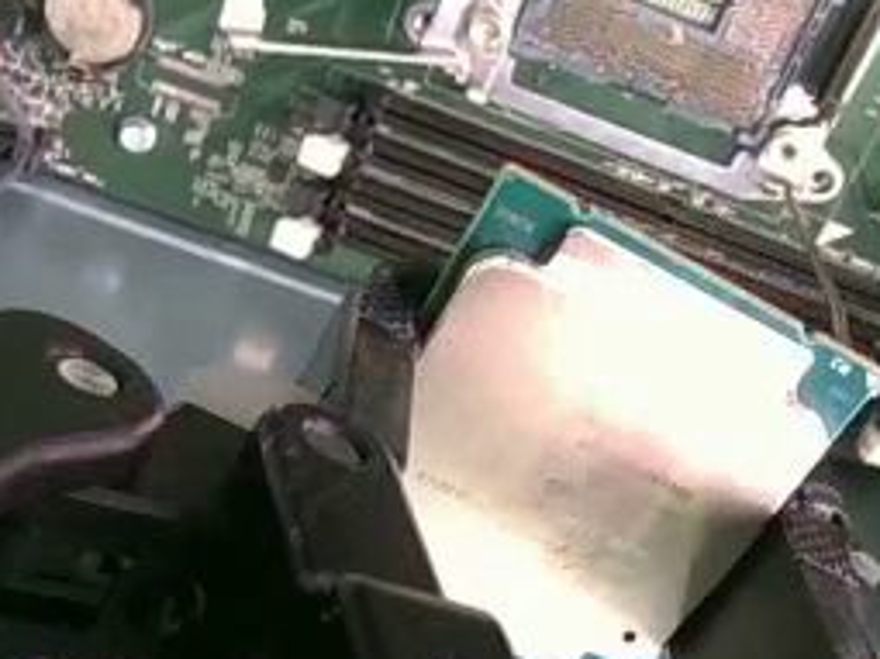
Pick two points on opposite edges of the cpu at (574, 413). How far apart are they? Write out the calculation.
Physical size ≈ 4.3 cm
Edge pixels: (446, 307), (741, 552)
Apparent size = sqrt((741 - 446)^2 + (552 - 307)^2) = 383 px
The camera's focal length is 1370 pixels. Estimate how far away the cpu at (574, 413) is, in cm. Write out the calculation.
Distance = focal length * physical size / apparent size = 1370 * 4.3 / 383 = 15.4 cm
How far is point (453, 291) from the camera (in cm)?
14.1
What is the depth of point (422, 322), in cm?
14.4
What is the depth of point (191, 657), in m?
0.112
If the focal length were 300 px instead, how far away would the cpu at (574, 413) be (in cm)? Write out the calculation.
Distance = focal length * physical size / apparent size = 300 * 4.3 / 383 = 3.4 cm
